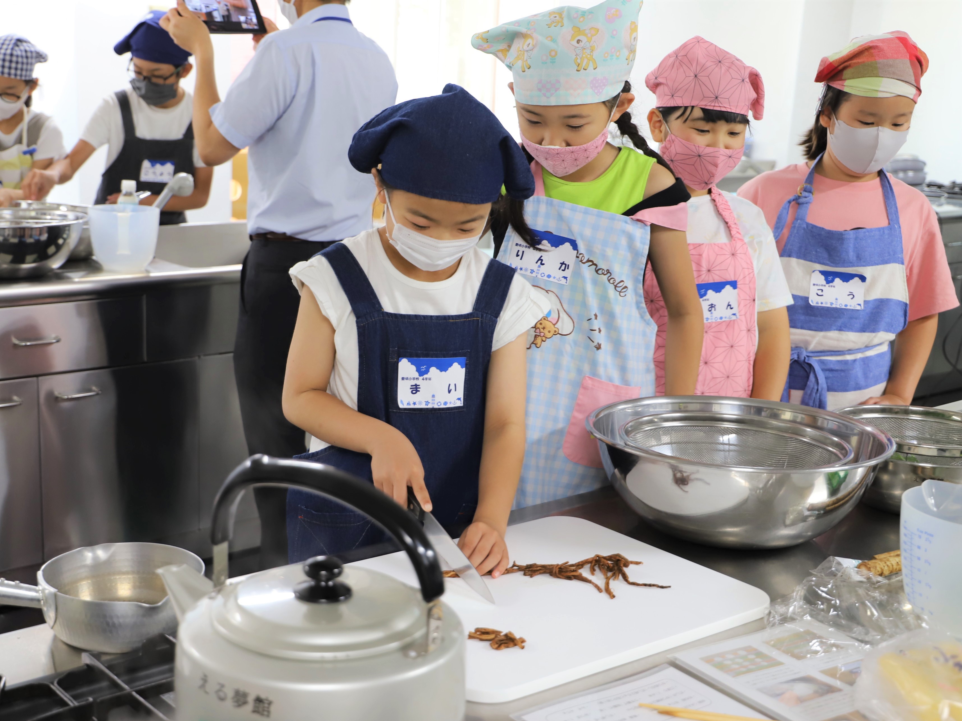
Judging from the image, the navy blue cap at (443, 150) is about 23 centimetres long.
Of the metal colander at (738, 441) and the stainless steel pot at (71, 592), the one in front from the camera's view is the stainless steel pot.
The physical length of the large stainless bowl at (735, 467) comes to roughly 34 centimetres.
